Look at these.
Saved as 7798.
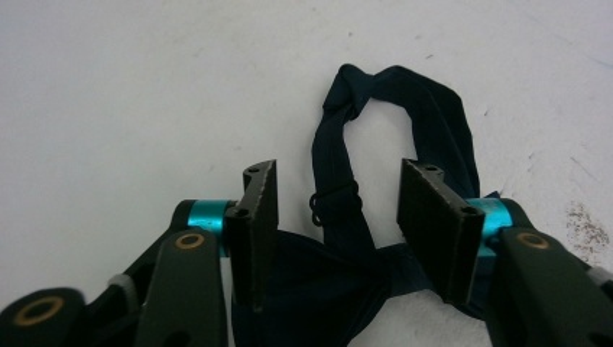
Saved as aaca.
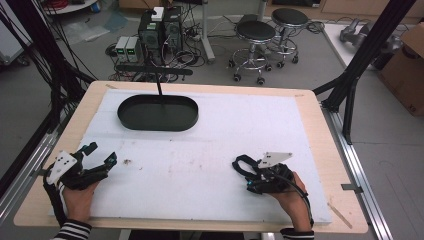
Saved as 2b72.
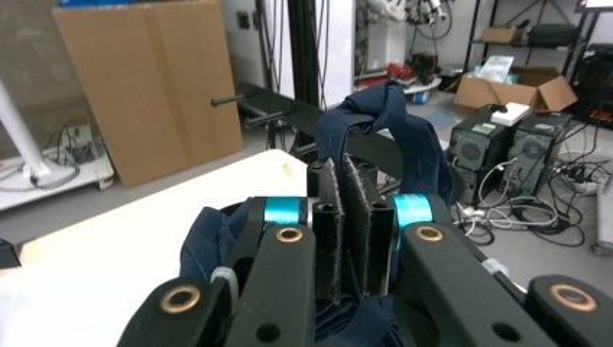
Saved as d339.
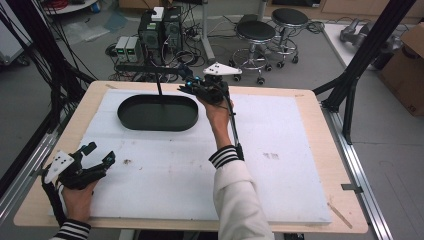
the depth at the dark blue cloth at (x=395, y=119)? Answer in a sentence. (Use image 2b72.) Along the camera's viewing axis, the dark blue cloth at (x=395, y=119) is 5in out.
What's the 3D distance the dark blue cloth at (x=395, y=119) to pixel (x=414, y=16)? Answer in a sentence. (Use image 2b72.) Going straight from the dark blue cloth at (x=395, y=119) to pixel (x=414, y=16) covers 115in.
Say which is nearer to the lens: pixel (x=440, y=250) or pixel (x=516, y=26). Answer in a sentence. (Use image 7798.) Between pixel (x=440, y=250) and pixel (x=516, y=26), the one more in the foreground is pixel (x=440, y=250).
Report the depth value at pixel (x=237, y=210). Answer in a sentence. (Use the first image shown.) The distance from the camera to pixel (x=237, y=210) is 3in.
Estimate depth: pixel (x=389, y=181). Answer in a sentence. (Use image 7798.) From the lens, pixel (x=389, y=181) is about 5in away.
